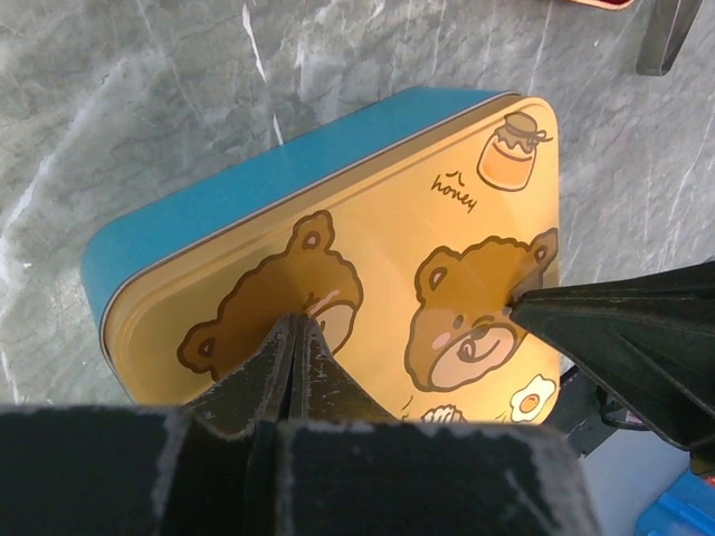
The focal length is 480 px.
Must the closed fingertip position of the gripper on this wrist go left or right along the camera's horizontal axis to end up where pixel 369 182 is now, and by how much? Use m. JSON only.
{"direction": "right", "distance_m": 0.022}

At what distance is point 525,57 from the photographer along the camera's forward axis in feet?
0.868

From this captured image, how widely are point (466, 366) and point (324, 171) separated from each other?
0.109m

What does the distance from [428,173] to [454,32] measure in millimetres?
108

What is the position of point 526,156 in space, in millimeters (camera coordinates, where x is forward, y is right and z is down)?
(189, 64, -42)

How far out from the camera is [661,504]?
682 millimetres

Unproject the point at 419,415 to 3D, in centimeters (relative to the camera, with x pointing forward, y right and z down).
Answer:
(20.5, 2.6, 6.2)

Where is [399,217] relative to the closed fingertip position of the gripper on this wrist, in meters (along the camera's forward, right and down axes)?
(0.013, 0.032, -0.035)

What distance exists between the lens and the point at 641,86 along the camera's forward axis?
336 mm

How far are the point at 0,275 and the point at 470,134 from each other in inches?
6.64

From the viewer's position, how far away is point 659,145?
0.375 metres

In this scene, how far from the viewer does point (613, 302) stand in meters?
0.186

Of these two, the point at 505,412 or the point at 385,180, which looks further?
the point at 505,412

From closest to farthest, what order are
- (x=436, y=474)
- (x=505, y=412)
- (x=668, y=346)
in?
(x=436, y=474), (x=668, y=346), (x=505, y=412)

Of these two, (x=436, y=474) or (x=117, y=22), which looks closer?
(x=436, y=474)

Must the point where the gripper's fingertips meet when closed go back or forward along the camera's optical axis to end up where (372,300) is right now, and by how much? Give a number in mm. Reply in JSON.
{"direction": "forward", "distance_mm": 19}

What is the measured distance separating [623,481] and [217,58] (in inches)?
25.02

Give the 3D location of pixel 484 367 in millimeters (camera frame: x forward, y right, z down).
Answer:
(221, 56, 45)

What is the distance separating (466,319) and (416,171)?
0.072 metres

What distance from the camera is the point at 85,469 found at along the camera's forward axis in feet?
0.097

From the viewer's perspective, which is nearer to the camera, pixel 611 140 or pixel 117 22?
pixel 117 22

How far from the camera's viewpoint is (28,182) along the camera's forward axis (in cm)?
15.1

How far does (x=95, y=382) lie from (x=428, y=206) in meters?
0.148

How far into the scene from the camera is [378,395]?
0.186 metres

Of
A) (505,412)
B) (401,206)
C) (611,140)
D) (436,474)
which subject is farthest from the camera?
(611,140)

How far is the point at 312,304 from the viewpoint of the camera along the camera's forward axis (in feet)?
0.501

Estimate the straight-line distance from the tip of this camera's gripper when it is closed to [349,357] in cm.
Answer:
3.0
